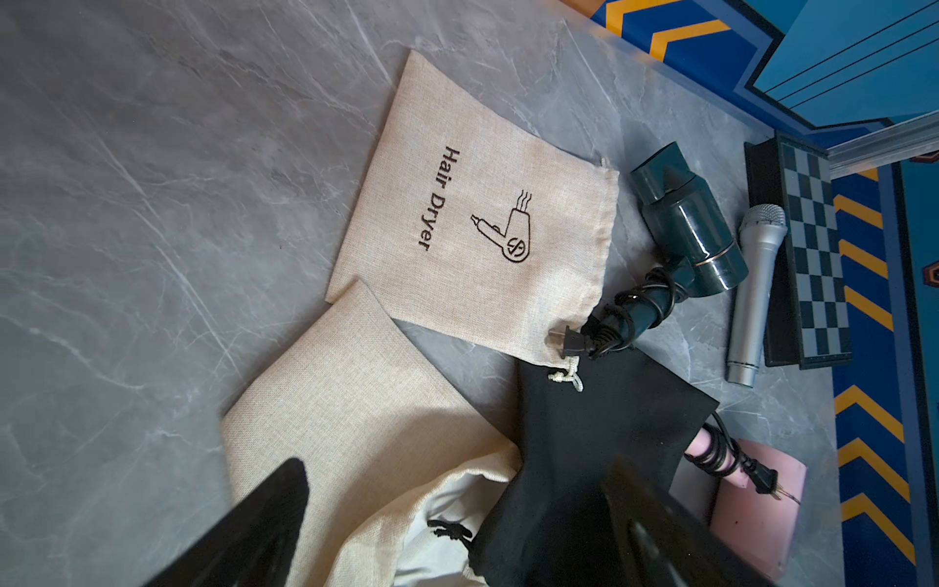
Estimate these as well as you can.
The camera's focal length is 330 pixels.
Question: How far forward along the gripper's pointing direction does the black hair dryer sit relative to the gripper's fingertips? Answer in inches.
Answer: Around 10.5 in to go.

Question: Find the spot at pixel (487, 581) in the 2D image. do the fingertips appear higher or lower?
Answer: In the 2D image, the fingertips appear higher than the spot at pixel (487, 581).

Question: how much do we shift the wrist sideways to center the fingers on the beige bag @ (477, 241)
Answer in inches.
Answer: Estimate: 0.7 in right.

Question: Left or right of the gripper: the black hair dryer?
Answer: Right, no doubt.

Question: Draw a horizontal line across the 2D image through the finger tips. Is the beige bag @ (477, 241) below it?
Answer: No.

